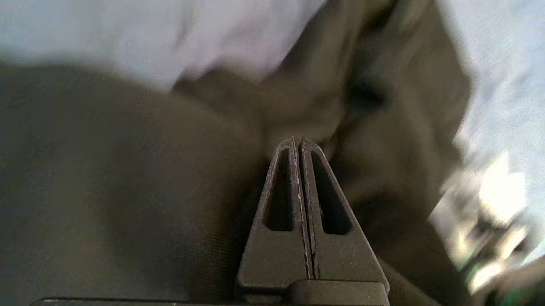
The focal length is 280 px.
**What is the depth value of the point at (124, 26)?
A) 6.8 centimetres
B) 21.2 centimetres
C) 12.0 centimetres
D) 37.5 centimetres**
B) 21.2 centimetres

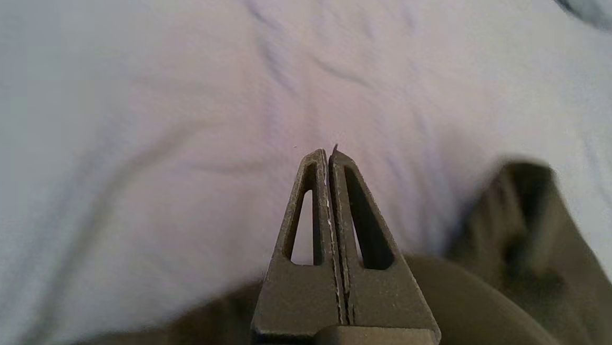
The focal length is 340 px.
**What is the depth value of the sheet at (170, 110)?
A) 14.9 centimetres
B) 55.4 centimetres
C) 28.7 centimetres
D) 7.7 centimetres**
C) 28.7 centimetres

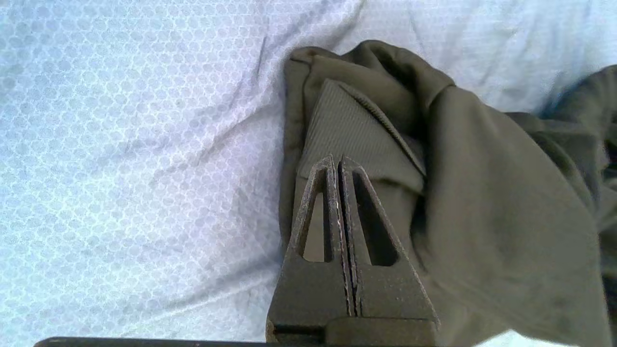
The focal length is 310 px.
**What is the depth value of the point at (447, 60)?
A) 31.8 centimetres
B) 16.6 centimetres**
A) 31.8 centimetres

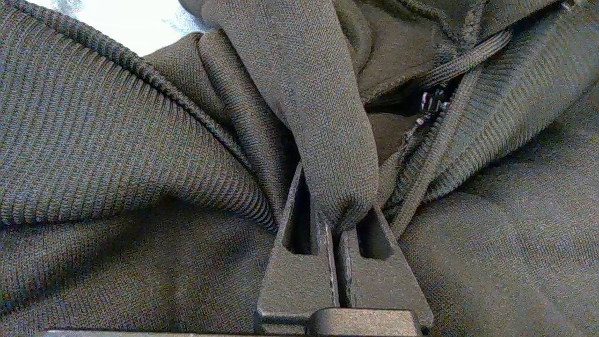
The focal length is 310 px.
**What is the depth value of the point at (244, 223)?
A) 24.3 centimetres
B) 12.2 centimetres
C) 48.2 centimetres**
B) 12.2 centimetres

